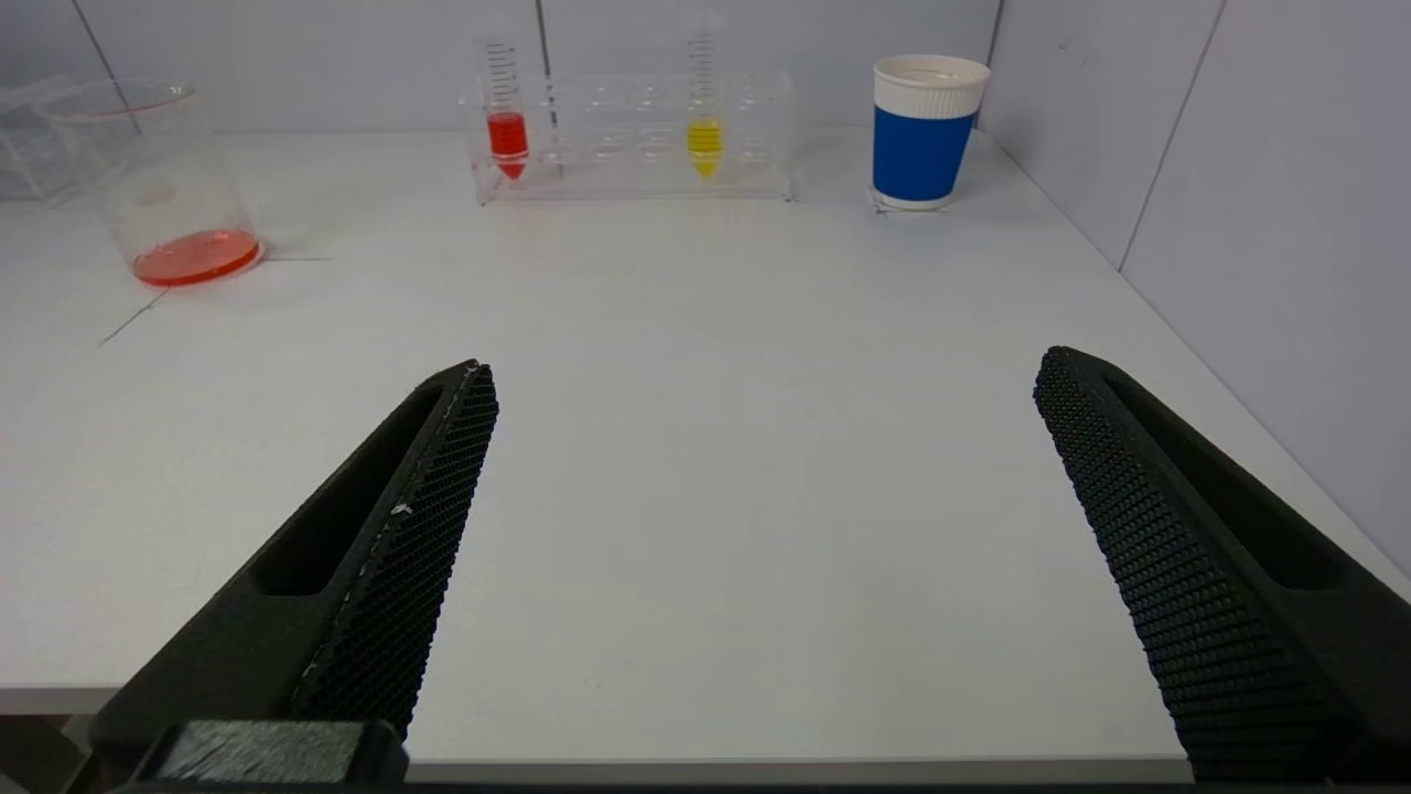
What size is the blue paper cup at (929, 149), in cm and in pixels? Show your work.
Actual size ≈ 11.1 cm
Endpoints: (928, 209), (931, 55)
Size in the image = √((931 − 928)² + (209 − 55)²) = 154 px
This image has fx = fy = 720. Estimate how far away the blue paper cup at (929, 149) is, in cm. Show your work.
Distance from the camera = focal length × actual size / size in the image = 720 × 11.1 / 154 = 51.9 cm
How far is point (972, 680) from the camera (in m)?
0.228
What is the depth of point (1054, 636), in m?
0.241
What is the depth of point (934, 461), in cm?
31.0
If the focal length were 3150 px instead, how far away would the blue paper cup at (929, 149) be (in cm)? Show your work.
Distance from the camera = focal length × actual size / size in the image = 3150 × 11.1 / 154 = 227.0 cm
